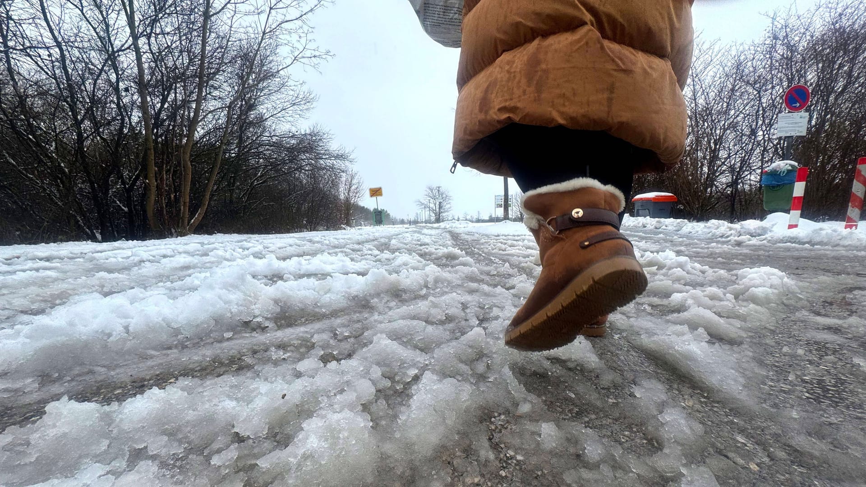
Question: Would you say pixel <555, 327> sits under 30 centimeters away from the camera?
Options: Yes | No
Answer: No

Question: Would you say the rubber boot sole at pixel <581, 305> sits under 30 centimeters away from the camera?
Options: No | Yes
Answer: No

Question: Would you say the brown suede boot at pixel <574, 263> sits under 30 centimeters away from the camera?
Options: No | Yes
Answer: No

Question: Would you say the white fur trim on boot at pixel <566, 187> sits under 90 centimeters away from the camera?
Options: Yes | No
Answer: Yes

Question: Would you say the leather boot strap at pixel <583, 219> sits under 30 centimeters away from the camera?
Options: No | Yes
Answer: No

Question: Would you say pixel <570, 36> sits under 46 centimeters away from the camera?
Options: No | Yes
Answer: No

